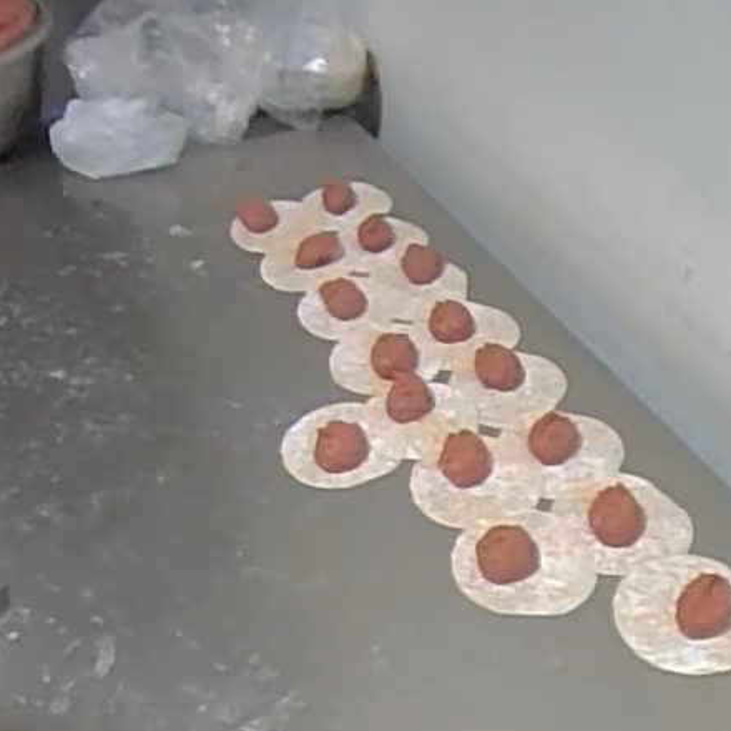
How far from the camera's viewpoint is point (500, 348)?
78.8 centimetres

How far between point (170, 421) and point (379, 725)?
0.992 feet

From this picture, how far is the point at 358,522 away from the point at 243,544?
0.250 feet

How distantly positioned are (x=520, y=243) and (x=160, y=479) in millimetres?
395

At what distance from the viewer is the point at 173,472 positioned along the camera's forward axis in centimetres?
72.6

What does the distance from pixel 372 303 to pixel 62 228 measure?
347 millimetres

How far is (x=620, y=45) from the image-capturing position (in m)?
1.251

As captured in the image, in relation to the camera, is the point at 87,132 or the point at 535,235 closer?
the point at 535,235

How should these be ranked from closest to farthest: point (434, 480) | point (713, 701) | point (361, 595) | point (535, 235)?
point (713, 701) < point (361, 595) < point (434, 480) < point (535, 235)

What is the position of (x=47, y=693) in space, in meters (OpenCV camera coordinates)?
(-0.182, 0.188, 0.583)

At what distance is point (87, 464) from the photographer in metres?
0.744

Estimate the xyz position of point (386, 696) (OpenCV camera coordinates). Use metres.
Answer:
(0.012, 0.185, 0.575)

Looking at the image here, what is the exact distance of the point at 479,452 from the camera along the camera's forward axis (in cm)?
70.8

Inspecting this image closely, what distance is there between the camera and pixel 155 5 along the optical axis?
3.564 feet

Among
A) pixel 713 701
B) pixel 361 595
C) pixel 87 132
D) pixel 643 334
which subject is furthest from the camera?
pixel 87 132

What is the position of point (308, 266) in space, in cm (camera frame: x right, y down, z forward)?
(-5.1, -8.7, 92.1)

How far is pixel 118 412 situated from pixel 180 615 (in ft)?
0.684

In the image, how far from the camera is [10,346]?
0.862 metres

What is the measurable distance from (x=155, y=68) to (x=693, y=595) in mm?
800

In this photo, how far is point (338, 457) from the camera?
2.365 ft

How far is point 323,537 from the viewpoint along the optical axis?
673mm

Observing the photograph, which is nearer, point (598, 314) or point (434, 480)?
point (434, 480)

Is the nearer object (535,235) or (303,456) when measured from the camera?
(303,456)
